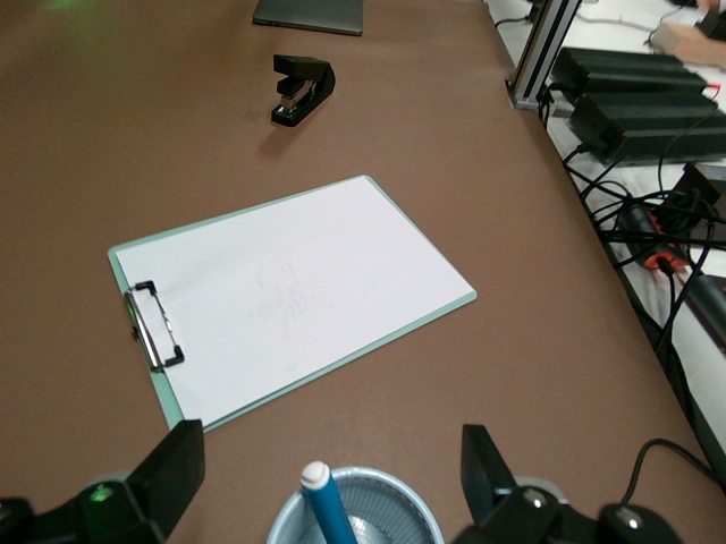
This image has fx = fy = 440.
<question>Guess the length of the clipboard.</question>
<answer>Approximately 30.7 cm</answer>
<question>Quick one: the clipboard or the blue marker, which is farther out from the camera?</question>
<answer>The clipboard</answer>
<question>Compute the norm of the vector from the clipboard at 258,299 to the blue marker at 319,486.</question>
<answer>Approximately 26.9 cm</answer>
